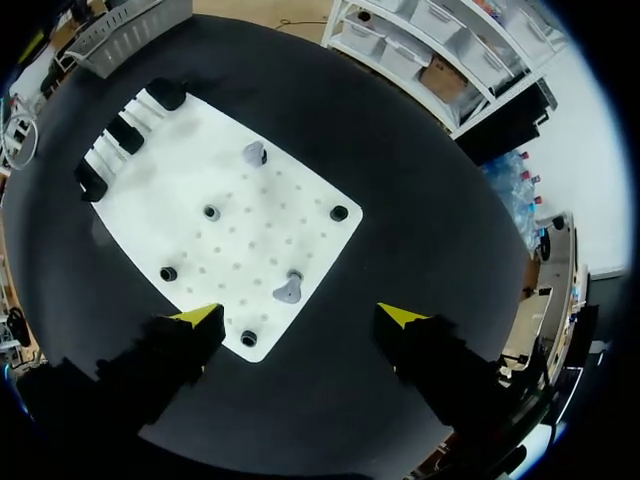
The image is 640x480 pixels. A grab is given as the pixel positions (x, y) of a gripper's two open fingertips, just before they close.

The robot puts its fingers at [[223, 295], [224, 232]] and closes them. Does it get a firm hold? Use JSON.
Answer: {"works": false, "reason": "misses"}

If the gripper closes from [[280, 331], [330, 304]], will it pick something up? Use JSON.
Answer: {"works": false, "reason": "misses"}

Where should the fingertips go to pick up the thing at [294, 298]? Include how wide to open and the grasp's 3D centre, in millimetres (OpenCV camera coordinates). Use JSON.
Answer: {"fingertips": [[259, 300], [310, 270]], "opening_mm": 43, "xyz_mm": [-16, 38, 150]}

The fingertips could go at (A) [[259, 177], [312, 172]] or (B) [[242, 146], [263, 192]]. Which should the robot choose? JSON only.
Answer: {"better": "B", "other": "finger_hits_object"}

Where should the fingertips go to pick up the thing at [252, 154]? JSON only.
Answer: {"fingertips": [[240, 153], [273, 175]]}

